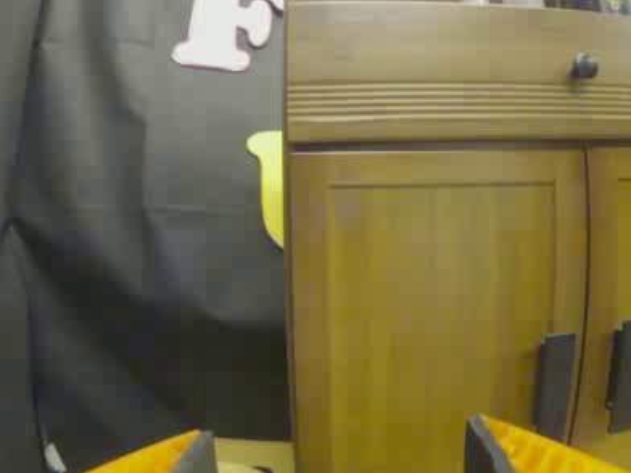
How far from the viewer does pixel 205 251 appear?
0.972 meters

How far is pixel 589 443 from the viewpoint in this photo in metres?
0.473

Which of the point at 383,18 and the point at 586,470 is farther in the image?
the point at 383,18

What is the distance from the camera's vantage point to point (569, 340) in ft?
1.472

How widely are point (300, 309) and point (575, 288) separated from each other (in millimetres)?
272

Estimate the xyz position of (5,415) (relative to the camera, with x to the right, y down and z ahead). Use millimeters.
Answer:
(-605, 421, 827)

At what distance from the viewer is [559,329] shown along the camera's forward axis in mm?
470

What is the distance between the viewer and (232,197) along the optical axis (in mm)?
985

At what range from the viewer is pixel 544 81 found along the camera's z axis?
1.503 ft

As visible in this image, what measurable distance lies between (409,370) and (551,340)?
5.52 inches

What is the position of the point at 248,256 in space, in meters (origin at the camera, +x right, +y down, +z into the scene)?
(-0.127, 0.045, 0.977)

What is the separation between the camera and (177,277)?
96.8cm

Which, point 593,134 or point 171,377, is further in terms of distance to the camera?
point 171,377

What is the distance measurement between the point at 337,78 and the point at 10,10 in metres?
0.920

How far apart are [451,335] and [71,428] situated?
2.940ft

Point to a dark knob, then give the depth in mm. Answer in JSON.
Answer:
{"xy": [583, 66], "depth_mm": 442}

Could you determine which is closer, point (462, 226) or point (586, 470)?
point (586, 470)

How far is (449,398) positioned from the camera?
18.82 inches
